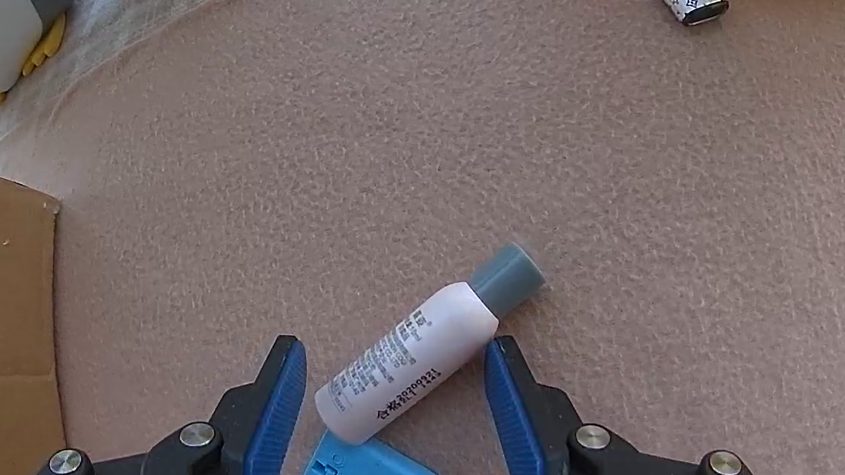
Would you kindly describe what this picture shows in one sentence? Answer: A gripper with two blue-padded fingers is positioned around a white bottle with a grey-blue cap, lying on a brownish textured surface with a blue object beneath it and part of a cardboard box at the left.
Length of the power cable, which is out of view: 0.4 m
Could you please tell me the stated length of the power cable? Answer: 0.4 m
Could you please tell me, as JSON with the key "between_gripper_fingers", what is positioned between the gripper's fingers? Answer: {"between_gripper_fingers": "a white bottle with a grey-blue cap"}
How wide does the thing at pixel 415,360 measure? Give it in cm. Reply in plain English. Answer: Something like 1.9 centimetres.
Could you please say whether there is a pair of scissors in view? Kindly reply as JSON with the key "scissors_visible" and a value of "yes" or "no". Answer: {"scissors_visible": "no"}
